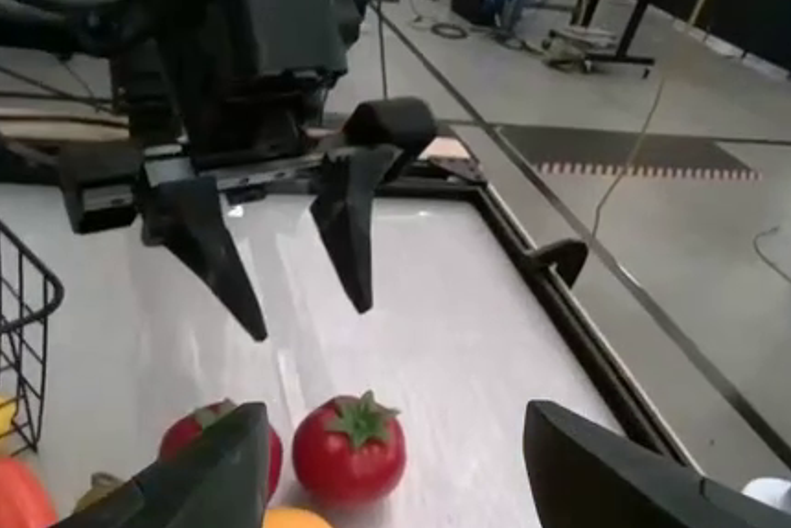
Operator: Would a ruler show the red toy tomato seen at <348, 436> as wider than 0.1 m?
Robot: no
